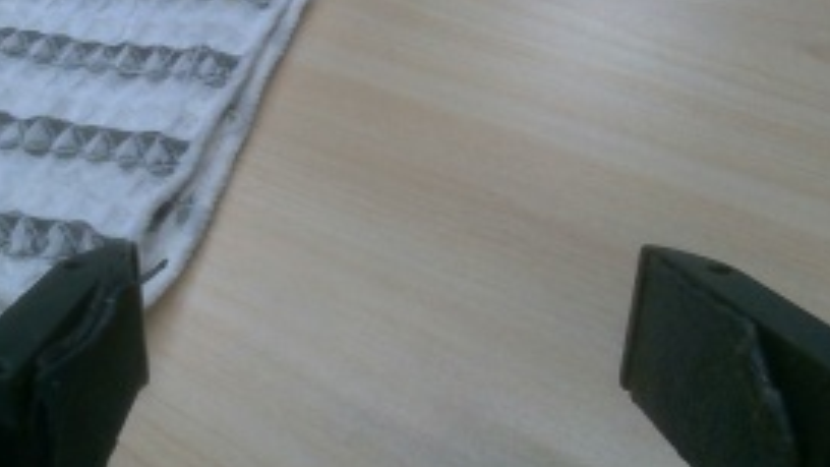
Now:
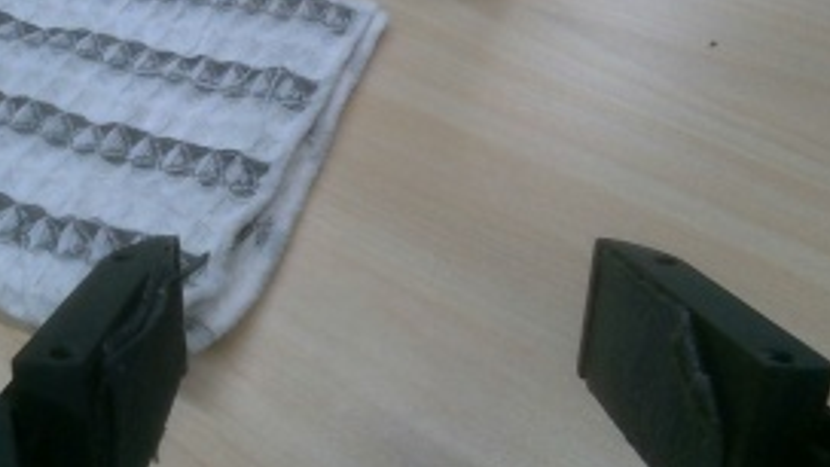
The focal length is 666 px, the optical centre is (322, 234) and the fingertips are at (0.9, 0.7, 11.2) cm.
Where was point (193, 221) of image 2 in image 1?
[111, 204]
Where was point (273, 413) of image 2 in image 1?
[202, 393]
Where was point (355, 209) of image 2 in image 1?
[282, 180]
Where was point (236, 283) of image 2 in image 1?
[155, 263]
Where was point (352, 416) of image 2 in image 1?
[302, 400]
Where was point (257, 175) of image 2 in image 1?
[178, 154]
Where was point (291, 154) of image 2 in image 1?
[211, 129]
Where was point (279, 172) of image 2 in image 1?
[198, 149]
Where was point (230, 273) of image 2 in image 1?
[149, 253]
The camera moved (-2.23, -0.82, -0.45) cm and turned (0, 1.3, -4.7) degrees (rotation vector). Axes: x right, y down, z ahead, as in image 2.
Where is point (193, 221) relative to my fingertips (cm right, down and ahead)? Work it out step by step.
Match in image 1: (111, 204)
Lens distortion: small
Without the rotation = (111, 204) rotated by (0, -1.3, 4.7) degrees = (97, 186)
Disparity in x = 97 − 193 = -96 px
Pixels from centre = 97 − 322 = -225 px
Depth = (focal length × move right − pixels from centre × move ahead) ÷ disparity = (666 × (-2.23) − (-225) × (-0.45)) ÷ (-96) = (-1485.18 − 101.25) ÷ (-96) = -1586.43 ÷ (-96) = 16.5 cm
Right of the camera = (x − centre x) × depth ÷ focal length = (193 − 322) × 16.5 ÷ 666 = -3.2 cm
Down from the camera = (y − centre y) × depth ÷ focal length = (221 − 234) × 16.5 ÷ 666 = -0.3 cm
Offset = (right, down, depth) − fingertips = (-3.2, -0.3, 16.5) − (0.9, 0.7, 11.2) = (-4.1, -1.0, 5.3) cm
Is that point where the fingertips would close? no
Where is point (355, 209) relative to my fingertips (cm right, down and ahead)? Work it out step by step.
Match in image 1: (282, 180)
Lens distortion: small
Without the rotation = (282, 180) rotated by (0, -1.3, 4.7) degrees = (271, 176)
Disparity in x = 271 − 355 = -84 px
Pixels from centre = 271 − 322 = -51 px
Depth = (focal length × move right − pixels from centre × move ahead) ÷ disparity = (666 × (-2.23) − (-51) × (-0.45)) ÷ (-84) = (-1485.18 − 22.95) ÷ (-84) = -1508.13 ÷ (-84) = 18.0 cm
Right of the camera = (x − centre x) × depth ÷ focal length = (355 − 322) × 18.0 ÷ 666 = 0.9 cm
Down from the camera = (y − centre y) × depth ÷ focal length = (209 − 234) × 18.0 ÷ 666 = -0.7 cm
Offset = (right, down, depth) − fingertips = (0.9, -0.7, 18.0) − (0.9, 0.7, 11.2) = (0.0, -1.4, 6.8) cm
Is that point where the fingertips would close? no
